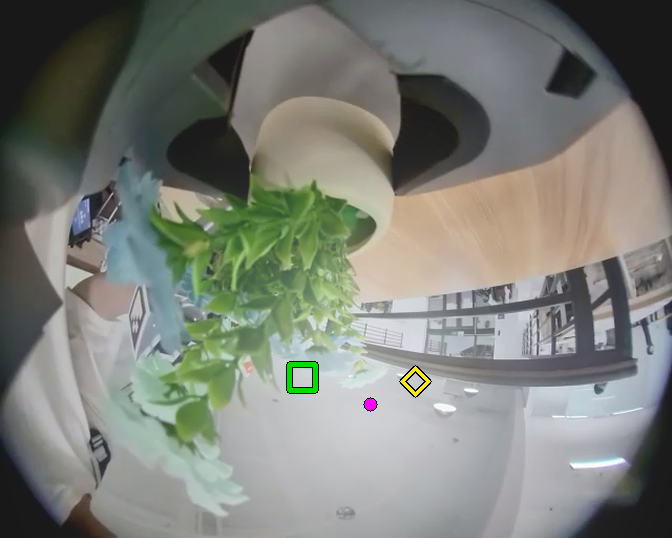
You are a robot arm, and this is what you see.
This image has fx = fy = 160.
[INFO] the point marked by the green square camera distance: 5.11 m.
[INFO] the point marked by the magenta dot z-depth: 4.01 m.
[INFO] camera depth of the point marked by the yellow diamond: 4.93 m.
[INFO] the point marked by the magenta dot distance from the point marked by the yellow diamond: 2.26 m.
